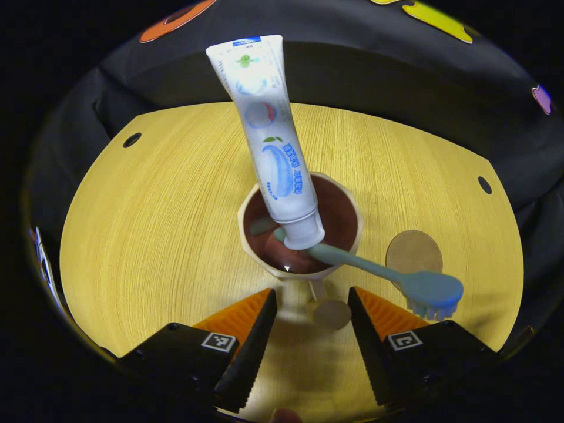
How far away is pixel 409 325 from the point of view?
2.51 inches

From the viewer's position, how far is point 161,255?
0.693ft

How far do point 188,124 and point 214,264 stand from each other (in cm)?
34.2

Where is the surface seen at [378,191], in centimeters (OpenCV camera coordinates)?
(14.0, -3.5, 24.9)

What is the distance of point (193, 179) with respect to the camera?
0.265m

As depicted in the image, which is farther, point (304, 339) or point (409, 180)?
point (409, 180)

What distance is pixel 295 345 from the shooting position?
0.556 ft

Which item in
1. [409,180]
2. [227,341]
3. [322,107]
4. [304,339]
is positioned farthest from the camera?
[322,107]

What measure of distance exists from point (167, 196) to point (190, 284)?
15.1 centimetres

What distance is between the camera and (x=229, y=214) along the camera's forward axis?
0.240 m

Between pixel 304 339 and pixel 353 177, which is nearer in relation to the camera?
pixel 304 339

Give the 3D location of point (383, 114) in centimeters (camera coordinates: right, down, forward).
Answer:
(22.0, -25.8, 33.3)

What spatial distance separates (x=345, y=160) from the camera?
279mm

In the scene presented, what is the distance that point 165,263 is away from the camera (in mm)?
208

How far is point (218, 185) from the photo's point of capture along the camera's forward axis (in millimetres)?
257

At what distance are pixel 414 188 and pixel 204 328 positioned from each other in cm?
33.0

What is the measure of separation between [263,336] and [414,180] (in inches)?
12.78
